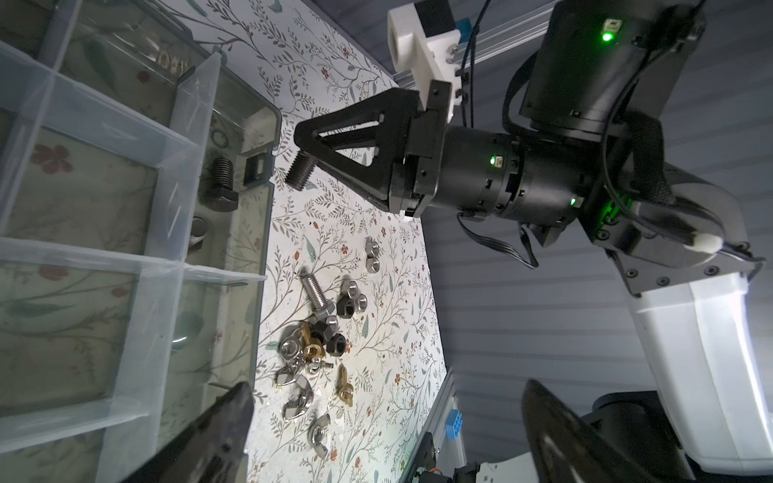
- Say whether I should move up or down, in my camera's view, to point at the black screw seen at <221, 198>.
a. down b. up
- b
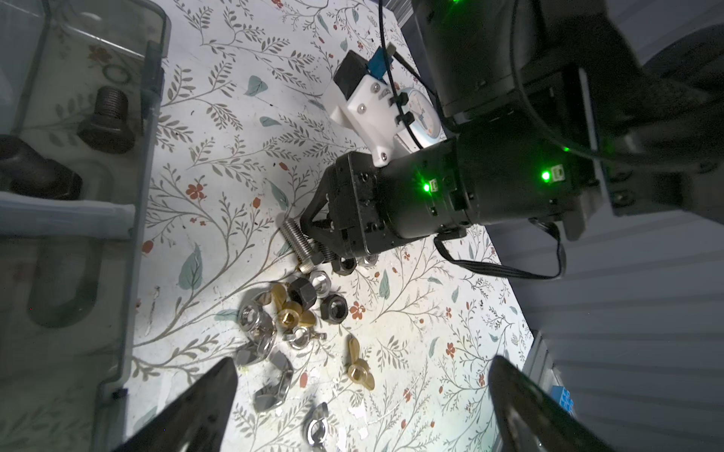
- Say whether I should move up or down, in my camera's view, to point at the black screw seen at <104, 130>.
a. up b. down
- a
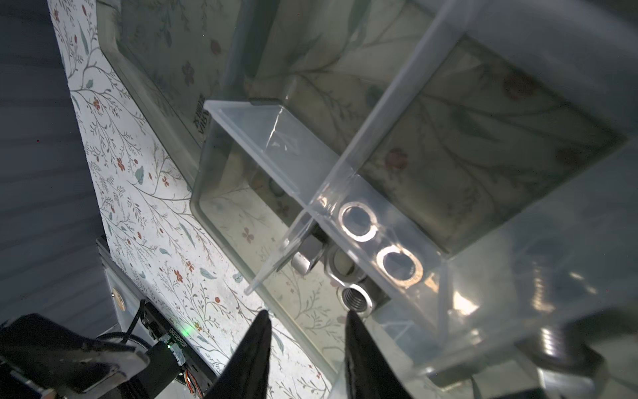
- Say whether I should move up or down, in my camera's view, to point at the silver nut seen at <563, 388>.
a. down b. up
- a
